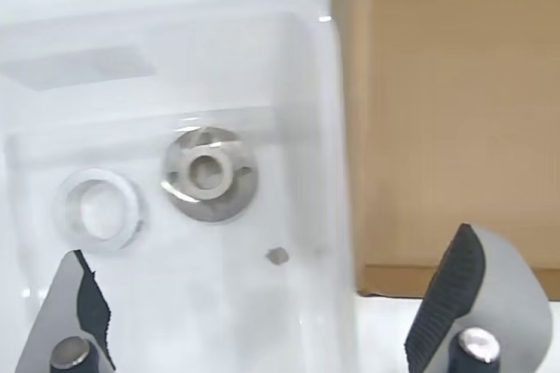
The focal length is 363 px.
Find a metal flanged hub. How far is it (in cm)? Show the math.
Pixel: (231, 191)
Opposite edges: (163, 169), (257, 180)
Size in pixels = √((257 - 163)² + (180 - 169)²) = 95 px
Physical size ≈ 5.9 cm
Distance from the camera = focal length × physical size / size in pixels = 363 × 5.9 / 95 = 22.5 cm
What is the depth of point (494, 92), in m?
0.228
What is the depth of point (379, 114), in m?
0.226
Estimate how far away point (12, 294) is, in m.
0.227
